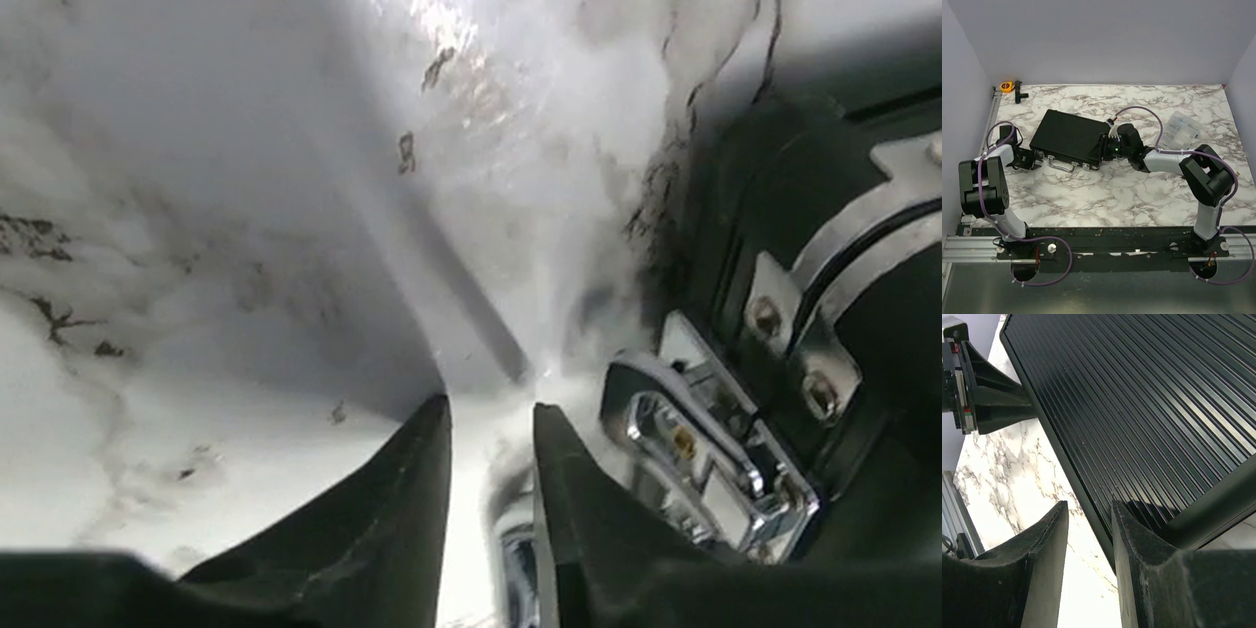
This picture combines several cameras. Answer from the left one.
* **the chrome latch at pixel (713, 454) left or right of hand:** right
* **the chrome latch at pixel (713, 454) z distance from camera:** 125 mm
